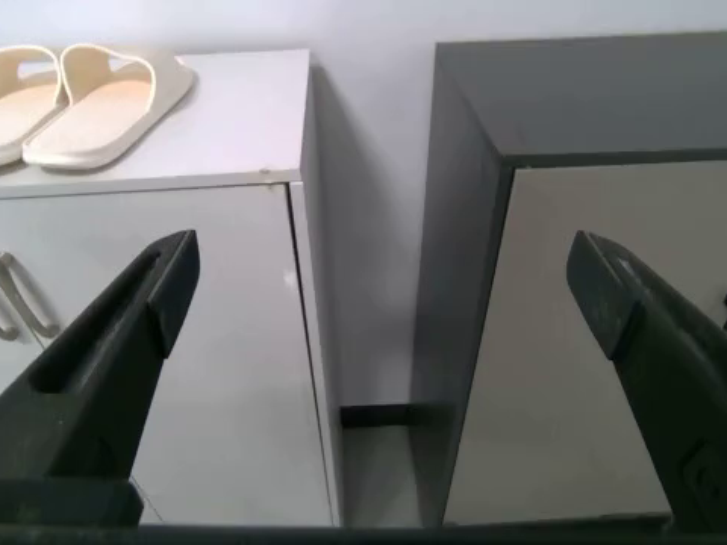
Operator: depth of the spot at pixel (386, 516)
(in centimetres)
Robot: Approx. 93.7 cm.
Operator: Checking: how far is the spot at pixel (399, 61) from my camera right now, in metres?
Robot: Approx. 0.609 m.
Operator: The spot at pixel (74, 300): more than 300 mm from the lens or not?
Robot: Yes.
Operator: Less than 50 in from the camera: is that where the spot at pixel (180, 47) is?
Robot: Yes.
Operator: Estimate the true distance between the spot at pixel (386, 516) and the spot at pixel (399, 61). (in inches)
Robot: Approx. 31.3 in.
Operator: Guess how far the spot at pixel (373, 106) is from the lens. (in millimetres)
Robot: Approx. 640 mm.
